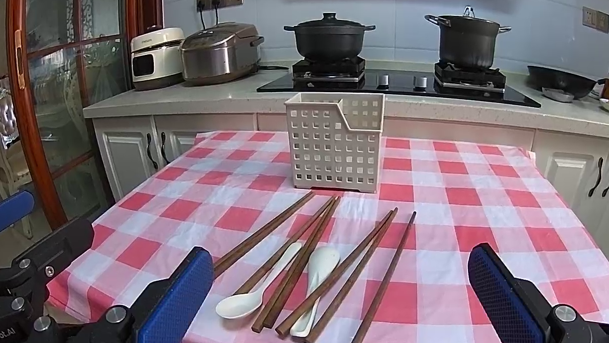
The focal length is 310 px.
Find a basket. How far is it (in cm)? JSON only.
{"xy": [332, 130], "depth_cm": 46.3}
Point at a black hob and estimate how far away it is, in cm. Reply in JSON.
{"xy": [418, 85], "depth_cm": 78.5}
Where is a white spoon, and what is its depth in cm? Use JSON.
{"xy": [238, 305], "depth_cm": 27.6}
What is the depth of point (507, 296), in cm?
7.8
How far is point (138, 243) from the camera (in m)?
0.37
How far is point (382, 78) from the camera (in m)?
0.80
